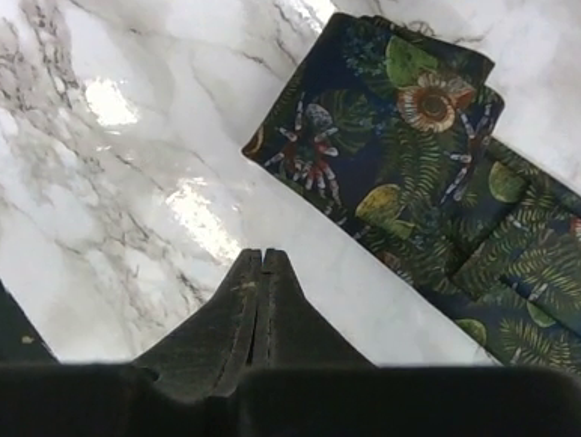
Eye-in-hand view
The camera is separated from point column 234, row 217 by 240 mm.
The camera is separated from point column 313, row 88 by 191 mm.
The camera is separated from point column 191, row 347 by 89 mm.
